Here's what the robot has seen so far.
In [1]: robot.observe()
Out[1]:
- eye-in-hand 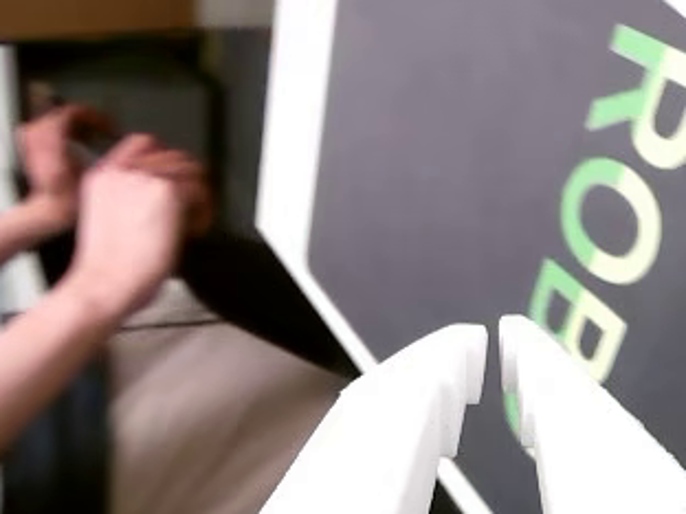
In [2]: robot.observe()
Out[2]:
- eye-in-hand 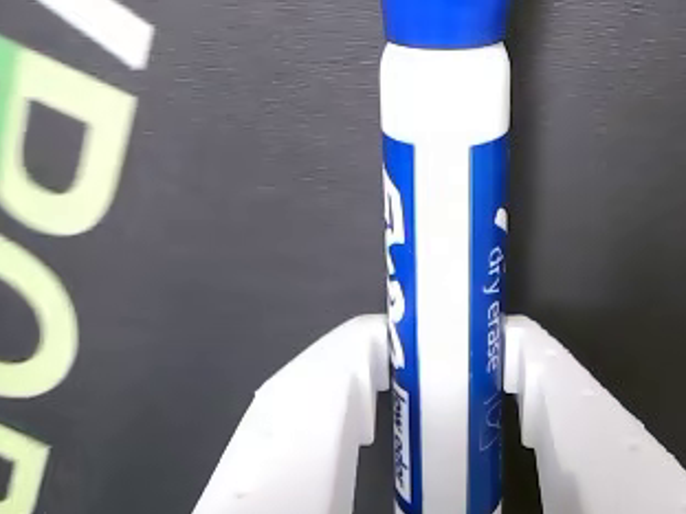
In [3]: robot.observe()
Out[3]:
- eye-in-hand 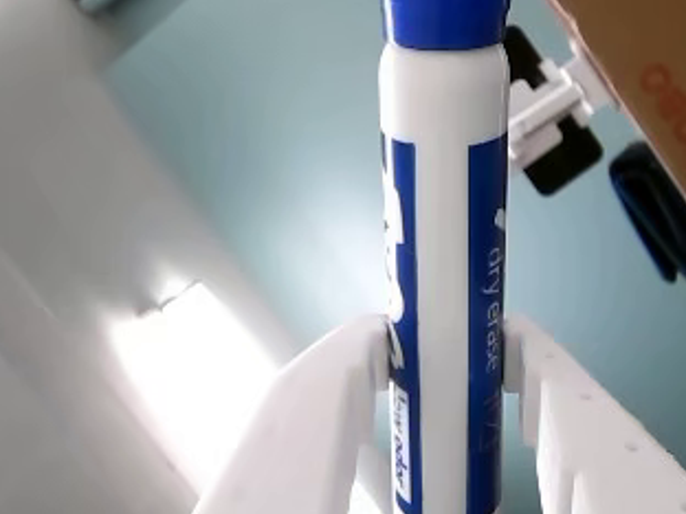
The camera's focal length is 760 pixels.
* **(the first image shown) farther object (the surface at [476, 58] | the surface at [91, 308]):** surface at [91, 308]
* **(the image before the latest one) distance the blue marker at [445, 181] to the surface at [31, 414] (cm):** 11
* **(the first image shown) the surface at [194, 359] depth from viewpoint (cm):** 65
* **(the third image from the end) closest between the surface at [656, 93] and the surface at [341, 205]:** surface at [656, 93]
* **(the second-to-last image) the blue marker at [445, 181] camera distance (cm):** 10
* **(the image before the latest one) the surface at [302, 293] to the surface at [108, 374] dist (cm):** 4
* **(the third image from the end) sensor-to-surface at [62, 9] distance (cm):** 58
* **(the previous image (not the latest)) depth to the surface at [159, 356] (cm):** 15
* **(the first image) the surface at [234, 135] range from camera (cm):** 273
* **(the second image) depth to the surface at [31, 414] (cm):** 16
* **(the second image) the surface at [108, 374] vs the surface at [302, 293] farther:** surface at [108, 374]
